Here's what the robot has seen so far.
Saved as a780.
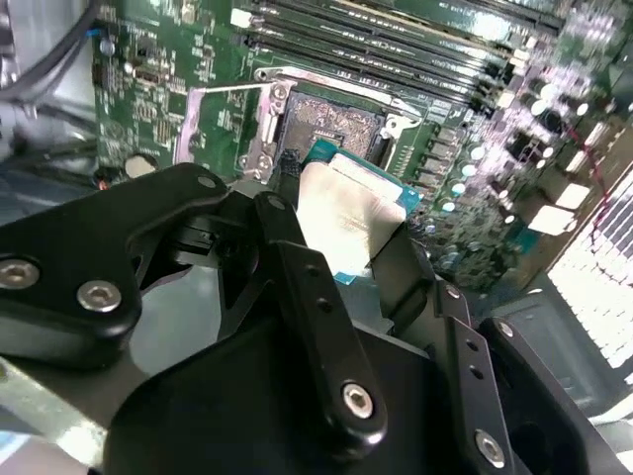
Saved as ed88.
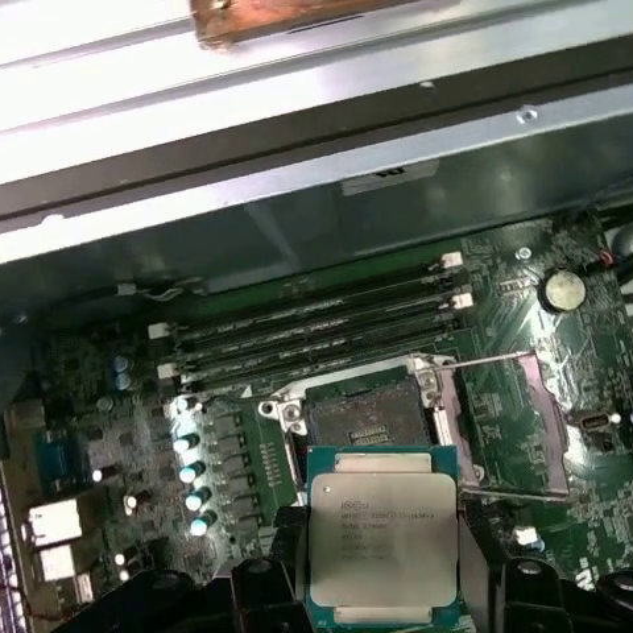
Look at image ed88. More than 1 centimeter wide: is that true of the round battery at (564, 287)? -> Yes.
